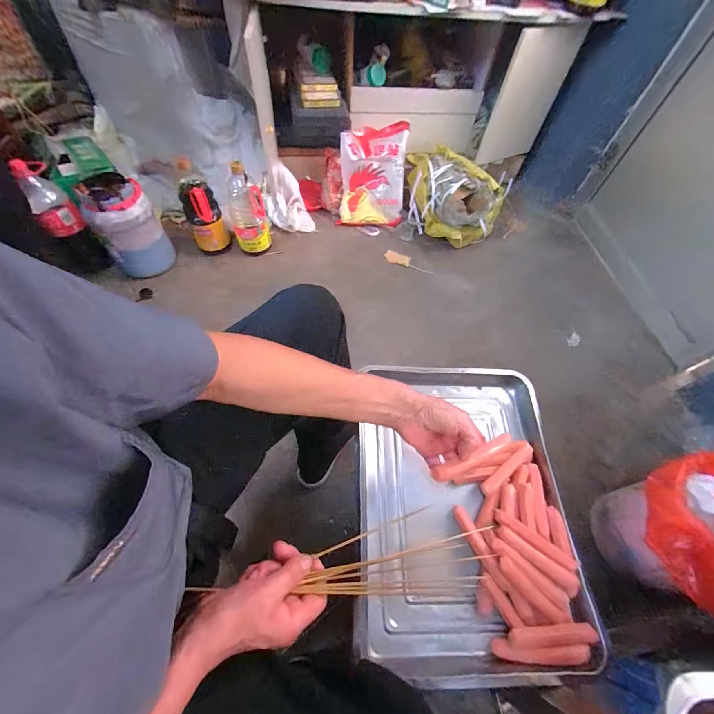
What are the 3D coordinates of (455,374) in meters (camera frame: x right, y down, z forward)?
(0.183, 0.032, 0.602)

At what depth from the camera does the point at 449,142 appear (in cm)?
123.4

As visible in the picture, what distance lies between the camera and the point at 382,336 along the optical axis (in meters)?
1.028

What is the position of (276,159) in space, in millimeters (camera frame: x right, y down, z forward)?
(-290, -713, 1162)

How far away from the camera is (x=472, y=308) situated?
1.062 m

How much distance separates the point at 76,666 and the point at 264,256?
1.084m

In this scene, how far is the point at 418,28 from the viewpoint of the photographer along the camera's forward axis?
3.078ft

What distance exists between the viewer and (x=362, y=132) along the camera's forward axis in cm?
110.3

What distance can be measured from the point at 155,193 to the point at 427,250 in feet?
3.329

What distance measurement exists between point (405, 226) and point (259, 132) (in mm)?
605

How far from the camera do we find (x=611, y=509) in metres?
0.704

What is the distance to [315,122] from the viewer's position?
3.626 feet

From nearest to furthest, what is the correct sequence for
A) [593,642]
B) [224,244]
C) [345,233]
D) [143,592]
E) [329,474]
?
1. [143,592]
2. [593,642]
3. [329,474]
4. [224,244]
5. [345,233]

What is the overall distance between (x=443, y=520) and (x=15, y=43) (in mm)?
1643

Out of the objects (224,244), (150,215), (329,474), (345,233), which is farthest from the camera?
(345,233)

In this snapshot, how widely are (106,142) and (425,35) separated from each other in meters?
1.125

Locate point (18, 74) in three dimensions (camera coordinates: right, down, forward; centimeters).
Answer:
(-98.0, -81.7, 93.5)

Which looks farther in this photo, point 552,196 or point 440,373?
point 552,196

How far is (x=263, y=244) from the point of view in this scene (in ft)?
3.593

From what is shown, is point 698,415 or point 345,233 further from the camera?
point 345,233

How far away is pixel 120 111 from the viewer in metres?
1.112

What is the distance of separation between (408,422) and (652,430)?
0.879m

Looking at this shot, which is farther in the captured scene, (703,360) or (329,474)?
(703,360)
